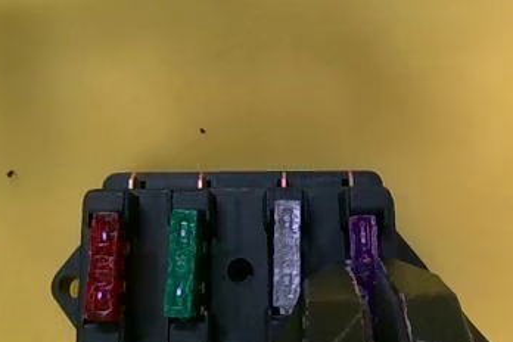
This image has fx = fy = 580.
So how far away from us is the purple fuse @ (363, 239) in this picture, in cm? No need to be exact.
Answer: 12 cm, roughly.
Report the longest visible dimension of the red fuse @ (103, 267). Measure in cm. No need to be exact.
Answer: Around 2 cm long.
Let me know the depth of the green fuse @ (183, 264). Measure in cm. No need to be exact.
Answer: Around 12 cm.
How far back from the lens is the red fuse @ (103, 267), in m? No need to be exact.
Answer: Estimated at 0.12 m.
